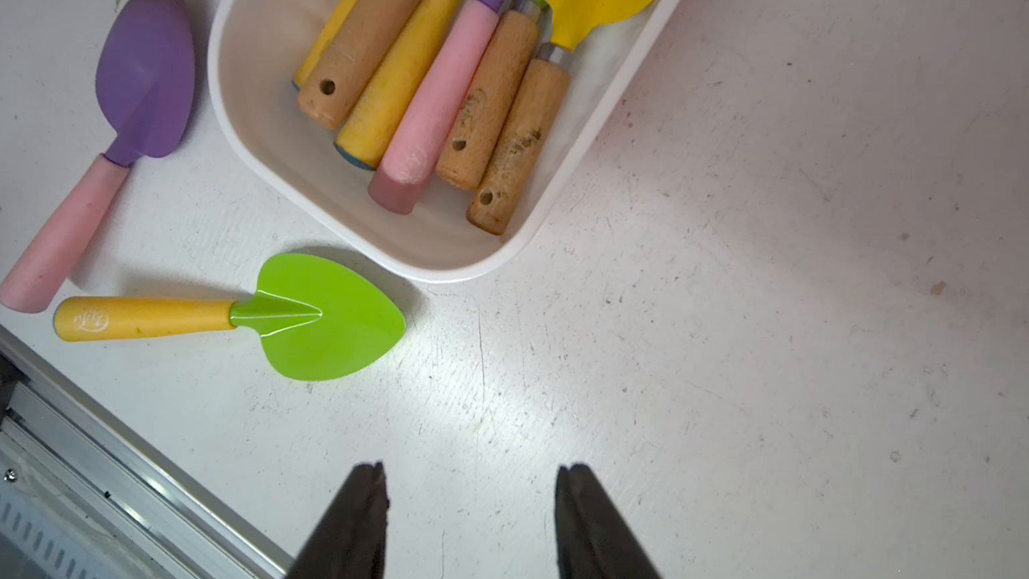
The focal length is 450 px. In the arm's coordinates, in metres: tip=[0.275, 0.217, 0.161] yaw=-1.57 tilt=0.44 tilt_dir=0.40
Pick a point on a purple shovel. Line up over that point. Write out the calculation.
Purple shovel: pixel (145, 76)
Where the gripper would land: (532, 320)
Offset right in the image ≈ -0.234 m
Offset up in the image ≈ 0.131 m
Image right, in the arm's axes = (cos(yaw), sin(yaw)) = (cos(-1.57), sin(-1.57)) = (0.001, -1.000)
Image up, in the arm's axes = (-sin(yaw), cos(yaw)) = (1.000, 0.001)
Move = offset right × image right + offset up × image up = -0.234 × (0.001, -1.000) + 0.131 × (1.000, 0.001) = (0.131, 0.234) m
Goal = tip + move = (0.275, 0.217) + (0.131, 0.234) = (0.406, 0.451) m
Length of the move = √(0.131² + 0.234²) = 0.268 m
Lined up already (within 0.02 m)? 0.268 ≥ 0.02, so no
